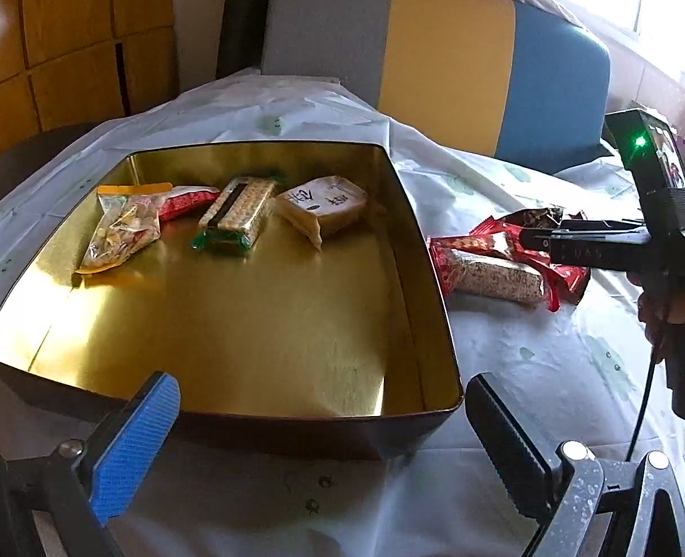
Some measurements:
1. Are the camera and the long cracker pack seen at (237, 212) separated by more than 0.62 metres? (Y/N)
N
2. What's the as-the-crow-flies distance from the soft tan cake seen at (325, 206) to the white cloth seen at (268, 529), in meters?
0.238 metres
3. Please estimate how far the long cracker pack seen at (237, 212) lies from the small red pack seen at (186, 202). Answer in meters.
0.064 metres
